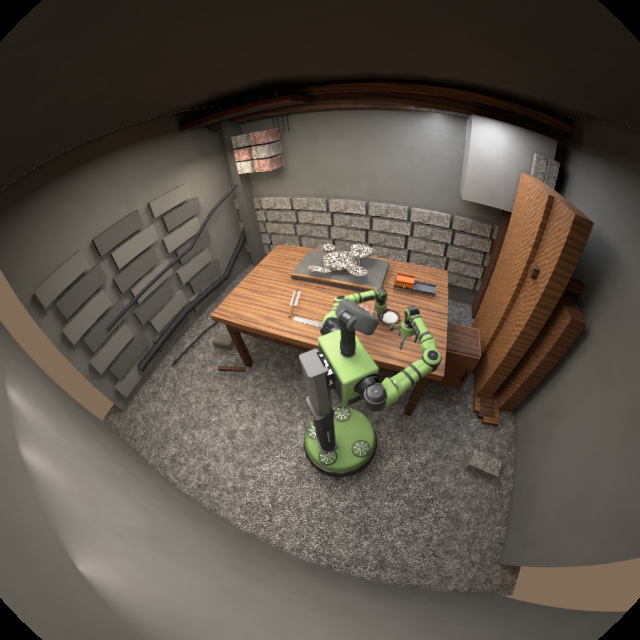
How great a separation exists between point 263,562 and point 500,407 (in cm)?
222.2

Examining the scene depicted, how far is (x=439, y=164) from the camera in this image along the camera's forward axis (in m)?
2.017

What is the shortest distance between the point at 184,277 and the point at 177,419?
159.6cm

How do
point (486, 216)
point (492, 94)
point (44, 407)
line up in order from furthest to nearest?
point (486, 216) > point (492, 94) > point (44, 407)

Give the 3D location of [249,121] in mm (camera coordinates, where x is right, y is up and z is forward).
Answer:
(-842, 2371, 2326)

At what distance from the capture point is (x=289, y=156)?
8.328ft

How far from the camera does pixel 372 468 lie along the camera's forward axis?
176.0cm

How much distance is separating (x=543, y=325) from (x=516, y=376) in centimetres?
63.0

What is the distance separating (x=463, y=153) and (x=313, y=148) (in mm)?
1586

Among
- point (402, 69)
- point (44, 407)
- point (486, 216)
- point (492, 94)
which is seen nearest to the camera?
point (44, 407)

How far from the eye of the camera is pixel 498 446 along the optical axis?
1.684m

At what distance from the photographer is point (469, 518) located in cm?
131.3

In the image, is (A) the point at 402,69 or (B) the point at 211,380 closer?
(A) the point at 402,69

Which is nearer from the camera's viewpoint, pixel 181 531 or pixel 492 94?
pixel 181 531

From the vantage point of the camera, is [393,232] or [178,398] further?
[393,232]

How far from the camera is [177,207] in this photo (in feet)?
7.690

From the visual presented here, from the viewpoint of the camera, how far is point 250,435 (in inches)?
80.10

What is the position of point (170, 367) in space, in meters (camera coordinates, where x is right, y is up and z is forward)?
(-1.761, -0.559, 2.621)

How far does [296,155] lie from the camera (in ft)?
8.216

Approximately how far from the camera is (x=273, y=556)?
1.071 m

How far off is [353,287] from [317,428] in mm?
1168

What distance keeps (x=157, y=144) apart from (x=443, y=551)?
444.4cm

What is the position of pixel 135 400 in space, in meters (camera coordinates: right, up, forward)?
(-2.114, -0.923, 2.295)
